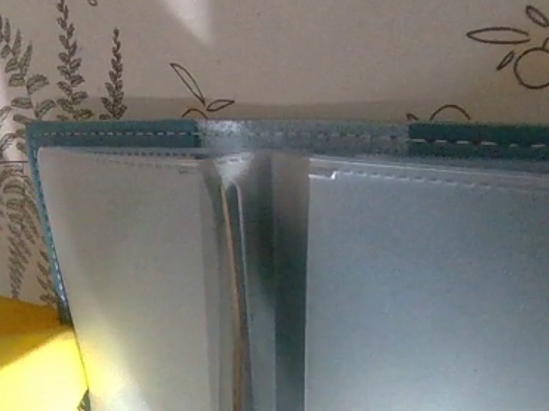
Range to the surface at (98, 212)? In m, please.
0.132 meters
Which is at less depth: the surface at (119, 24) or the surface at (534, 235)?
the surface at (534, 235)
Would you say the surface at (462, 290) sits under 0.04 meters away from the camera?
no
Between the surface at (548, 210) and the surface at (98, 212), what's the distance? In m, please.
0.094 meters
